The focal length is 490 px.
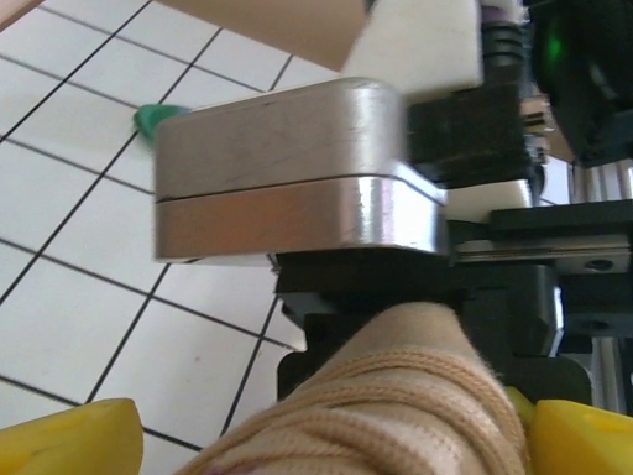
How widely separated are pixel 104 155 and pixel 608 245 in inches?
18.85

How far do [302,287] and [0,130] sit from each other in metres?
0.479

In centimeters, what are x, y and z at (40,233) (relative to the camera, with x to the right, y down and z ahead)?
(-23.9, -0.4, 42.6)

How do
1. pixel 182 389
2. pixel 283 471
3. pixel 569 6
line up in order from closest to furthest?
pixel 283 471
pixel 569 6
pixel 182 389

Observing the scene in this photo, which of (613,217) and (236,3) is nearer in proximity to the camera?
(613,217)

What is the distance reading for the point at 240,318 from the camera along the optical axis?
16.59 inches

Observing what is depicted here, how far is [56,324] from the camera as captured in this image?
1.261ft

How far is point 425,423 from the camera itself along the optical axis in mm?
71

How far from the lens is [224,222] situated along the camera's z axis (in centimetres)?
7.2

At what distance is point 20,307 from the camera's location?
1.266 ft

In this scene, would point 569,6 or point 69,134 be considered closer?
point 569,6

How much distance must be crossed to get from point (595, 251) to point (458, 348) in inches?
1.70

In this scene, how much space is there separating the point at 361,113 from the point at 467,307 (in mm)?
61

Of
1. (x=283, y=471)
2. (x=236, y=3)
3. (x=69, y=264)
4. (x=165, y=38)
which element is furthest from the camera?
(x=236, y=3)

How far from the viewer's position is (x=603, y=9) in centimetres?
14.3

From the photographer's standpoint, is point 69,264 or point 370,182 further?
point 69,264

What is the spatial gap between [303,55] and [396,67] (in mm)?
645

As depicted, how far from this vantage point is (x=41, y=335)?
37.7cm

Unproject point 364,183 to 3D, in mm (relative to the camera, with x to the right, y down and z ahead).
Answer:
(6, -7, 64)

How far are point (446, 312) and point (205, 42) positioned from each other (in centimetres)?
60.8

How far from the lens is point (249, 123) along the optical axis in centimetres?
7.2

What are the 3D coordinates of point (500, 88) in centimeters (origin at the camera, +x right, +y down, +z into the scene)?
(2.5, -2.1, 6.7)

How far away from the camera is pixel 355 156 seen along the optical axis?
64mm
